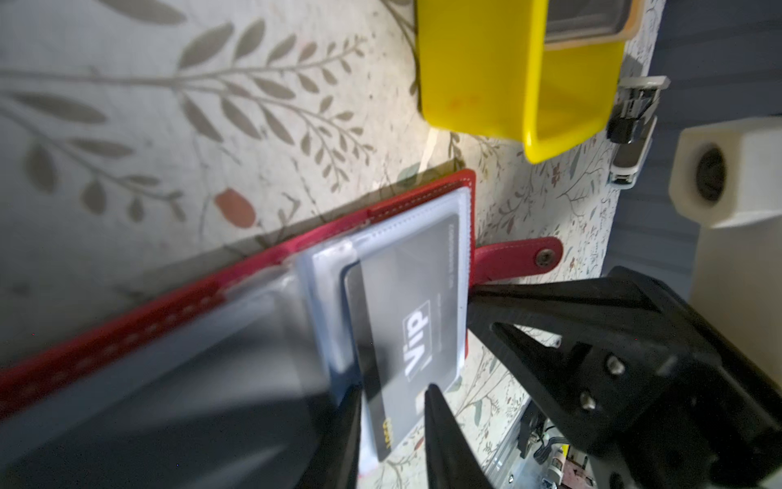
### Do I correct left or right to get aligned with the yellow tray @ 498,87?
In the photo, the yellow tray @ 498,87 is found to the right of the gripper.

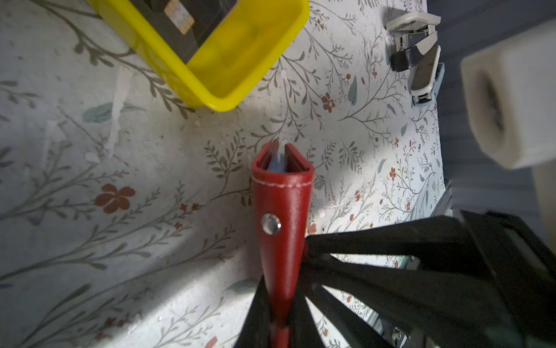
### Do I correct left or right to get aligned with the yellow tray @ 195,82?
In the photo, the yellow tray @ 195,82 is found to the left of the gripper.

